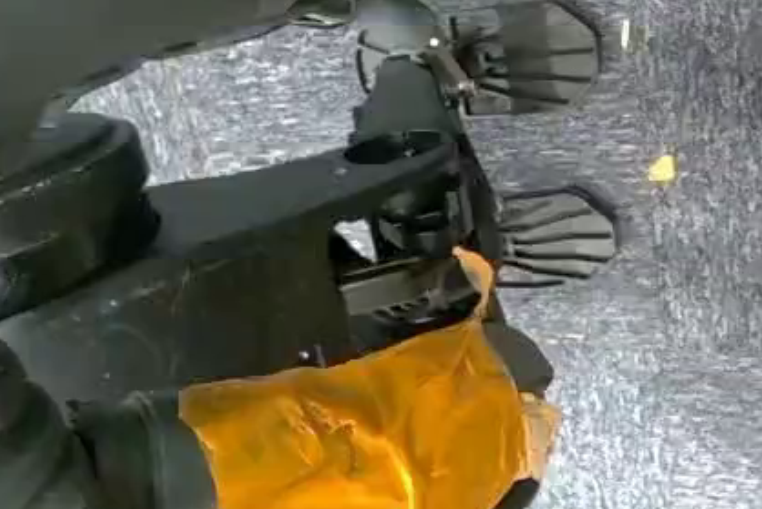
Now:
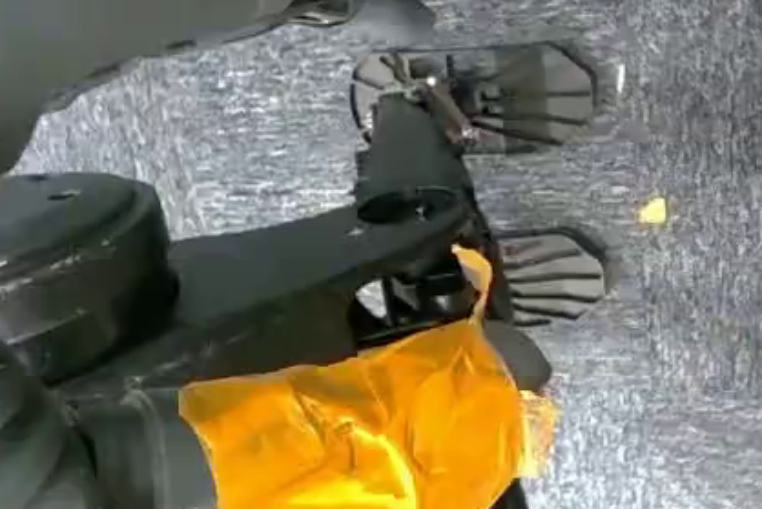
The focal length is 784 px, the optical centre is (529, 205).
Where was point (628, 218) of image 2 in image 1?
[637, 176]
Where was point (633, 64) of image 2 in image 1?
[637, 19]
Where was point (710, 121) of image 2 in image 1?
[716, 75]
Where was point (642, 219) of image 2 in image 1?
[651, 177]
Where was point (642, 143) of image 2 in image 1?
[649, 99]
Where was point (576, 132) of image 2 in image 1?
[582, 90]
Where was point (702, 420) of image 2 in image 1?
[717, 378]
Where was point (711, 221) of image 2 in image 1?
[721, 177]
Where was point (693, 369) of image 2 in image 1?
[707, 327]
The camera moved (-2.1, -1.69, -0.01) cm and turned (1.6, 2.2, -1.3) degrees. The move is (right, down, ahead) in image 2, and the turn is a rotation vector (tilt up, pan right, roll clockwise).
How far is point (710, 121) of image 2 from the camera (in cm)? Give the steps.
Same point in image 1: (716, 75)
Lens distortion: small
Without the rotation = (716, 75) rotated by (-1.6, -2.2, 1.3) degrees = (686, 102)
Shift in x = 686 - 710 = -24 px
Pixels from centre = 686 - 529 = 157 px
Depth = (focal length · move right - pixels from centre · move ahead) / shift = (784 · (-2.1) - 157 · (-0.01)) / (-24) = (-1646.4 - (-1.57)) / (-24) = -1644.83 / (-24) = 68.5 cm
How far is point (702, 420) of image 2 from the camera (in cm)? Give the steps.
Same point in image 1: (717, 378)
Lens distortion: small
Without the rotation = (717, 378) rotated by (-1.6, -2.2, 1.3) degrees = (682, 403)
Shift in x = 682 - 702 = -20 px
Pixels from centre = 682 - 529 = 153 px
Depth = (focal length · move right - pixels from centre · move ahead) / shift = (784 · (-2.1) - 153 · (-0.01)) / (-20) = (-1646.4 - (-1.53)) / (-20) = -1644.87 / (-20) = 82.2 cm
